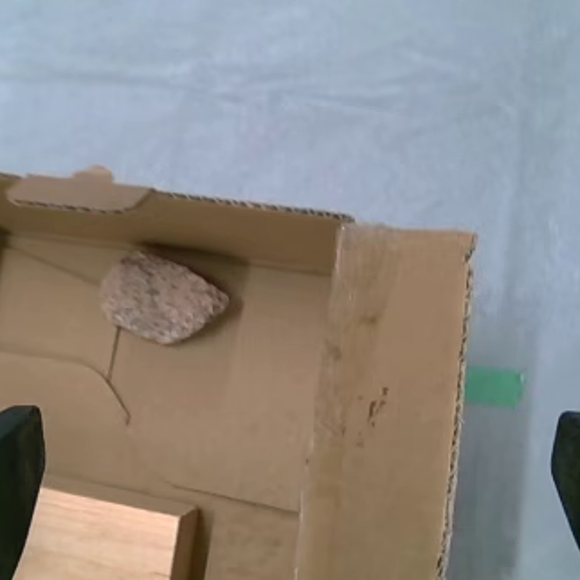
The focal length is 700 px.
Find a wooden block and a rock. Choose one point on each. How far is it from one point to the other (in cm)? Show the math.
Wooden block: pixel (105, 564), depth ≈ 33.6 cm
Rock: pixel (157, 299), depth ≈ 36.7 cm
Difference in the image plane ≈ 13.1 cm
Depth difference = 36.7 − 33.6 = 3.1 cm
Straight-line distance = √(difference in the image plane² + depth difference²) = √(13.1² + 3.1²) = 13.5 cm
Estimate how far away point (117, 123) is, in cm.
42.4
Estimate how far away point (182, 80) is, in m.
0.421
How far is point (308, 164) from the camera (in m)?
0.396
